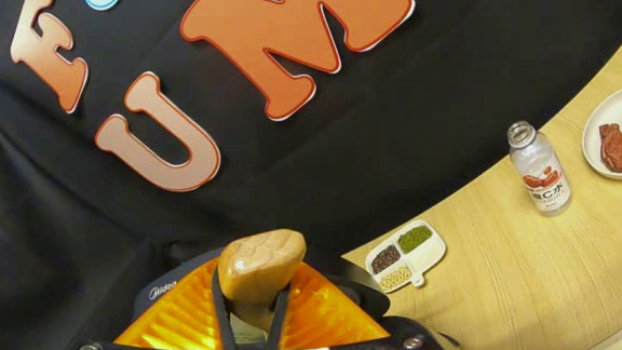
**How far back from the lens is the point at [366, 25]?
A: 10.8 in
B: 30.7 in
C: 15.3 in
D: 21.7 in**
D

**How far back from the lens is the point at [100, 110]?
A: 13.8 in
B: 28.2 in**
B

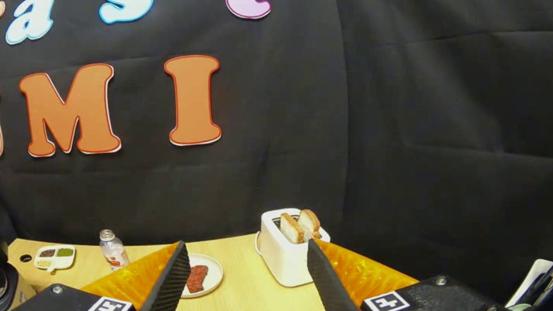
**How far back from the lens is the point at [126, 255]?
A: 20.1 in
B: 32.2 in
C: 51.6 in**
A

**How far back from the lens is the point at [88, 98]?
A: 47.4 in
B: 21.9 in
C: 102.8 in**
B

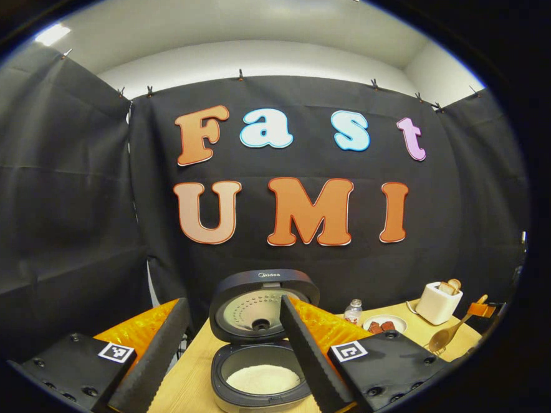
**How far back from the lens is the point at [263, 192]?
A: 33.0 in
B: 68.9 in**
A

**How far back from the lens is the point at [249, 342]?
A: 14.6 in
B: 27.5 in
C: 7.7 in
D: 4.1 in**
A

